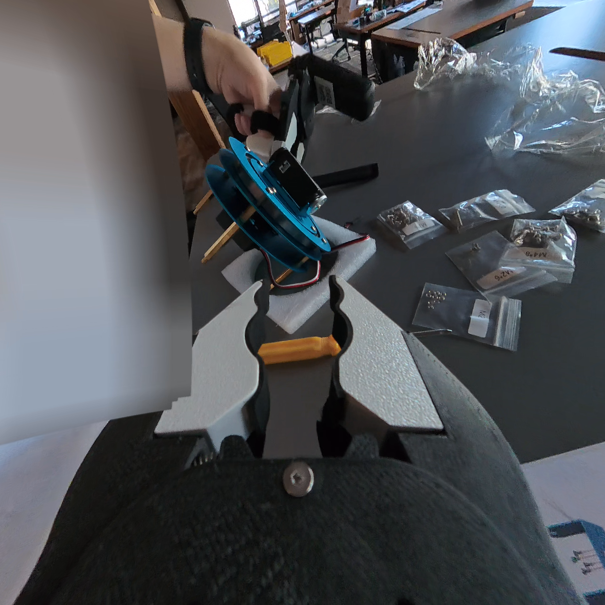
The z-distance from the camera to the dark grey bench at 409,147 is 33.6 centimetres.
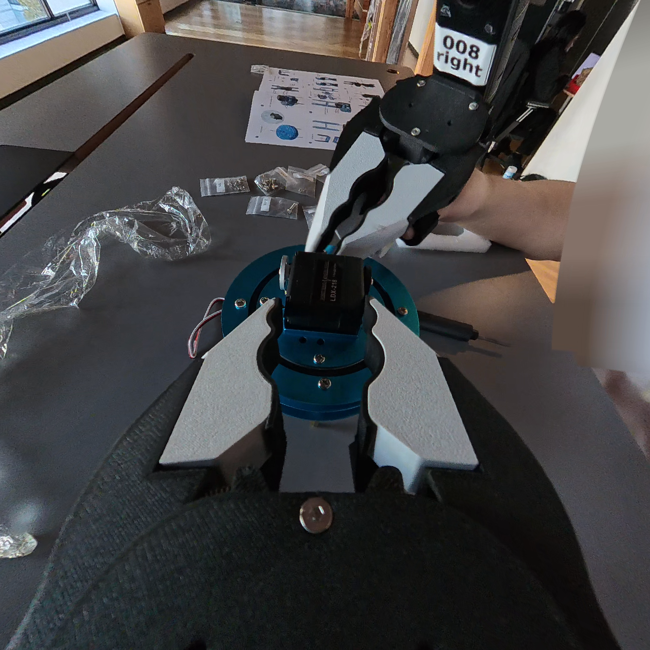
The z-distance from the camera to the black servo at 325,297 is 14.0 centimetres.
